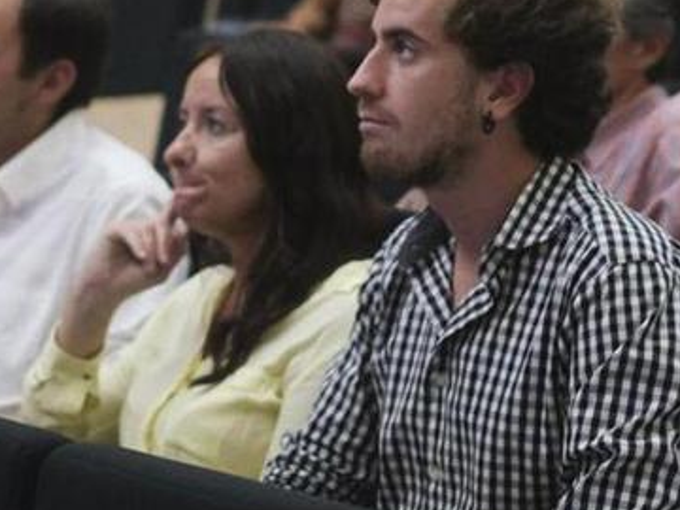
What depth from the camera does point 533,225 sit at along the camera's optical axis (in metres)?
3.06

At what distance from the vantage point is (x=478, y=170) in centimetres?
311

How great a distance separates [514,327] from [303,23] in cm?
348

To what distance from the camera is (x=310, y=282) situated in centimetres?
363

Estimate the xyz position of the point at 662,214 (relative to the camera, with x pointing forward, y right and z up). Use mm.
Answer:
(4290, 309, 39)

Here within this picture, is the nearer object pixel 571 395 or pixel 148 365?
pixel 571 395

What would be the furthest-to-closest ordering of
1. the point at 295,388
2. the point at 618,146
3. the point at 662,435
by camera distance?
the point at 618,146 → the point at 295,388 → the point at 662,435

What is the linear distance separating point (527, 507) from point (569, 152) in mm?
306

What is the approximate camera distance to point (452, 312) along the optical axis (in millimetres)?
3104

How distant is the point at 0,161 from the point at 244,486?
2108 mm

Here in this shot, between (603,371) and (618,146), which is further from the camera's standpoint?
(618,146)

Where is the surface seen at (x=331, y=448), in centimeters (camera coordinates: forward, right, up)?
(323, -1, -14)

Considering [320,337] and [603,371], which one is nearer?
[603,371]

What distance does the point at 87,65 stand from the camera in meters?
4.54

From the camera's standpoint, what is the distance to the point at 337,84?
3.73 meters

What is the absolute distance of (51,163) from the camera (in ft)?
14.4

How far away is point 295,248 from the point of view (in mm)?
3671

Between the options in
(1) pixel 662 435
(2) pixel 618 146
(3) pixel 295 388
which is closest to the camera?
(1) pixel 662 435

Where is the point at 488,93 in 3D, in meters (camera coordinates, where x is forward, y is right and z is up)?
(3.14, 0.10, 0.11)

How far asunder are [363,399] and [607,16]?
330 millimetres

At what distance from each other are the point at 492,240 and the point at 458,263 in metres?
0.10

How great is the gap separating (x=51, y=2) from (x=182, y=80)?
0.61m

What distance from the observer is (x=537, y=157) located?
3.16 meters
